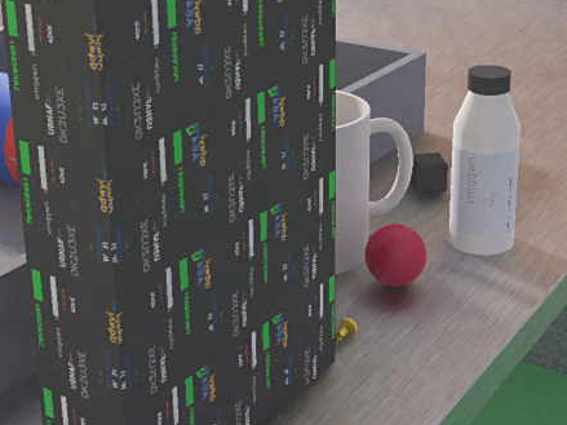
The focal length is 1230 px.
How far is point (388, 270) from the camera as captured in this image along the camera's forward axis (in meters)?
0.836

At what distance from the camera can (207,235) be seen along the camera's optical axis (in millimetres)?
622

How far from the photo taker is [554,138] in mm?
1111

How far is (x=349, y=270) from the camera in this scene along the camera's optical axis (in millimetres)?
880

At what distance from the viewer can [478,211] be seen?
886 mm

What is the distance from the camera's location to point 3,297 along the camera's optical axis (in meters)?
0.720

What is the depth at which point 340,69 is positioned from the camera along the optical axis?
1.151 metres

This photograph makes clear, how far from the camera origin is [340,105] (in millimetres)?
900

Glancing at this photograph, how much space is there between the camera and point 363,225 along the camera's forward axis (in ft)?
2.892

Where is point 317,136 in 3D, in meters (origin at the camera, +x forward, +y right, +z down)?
(0.688, 0.019, -0.043)
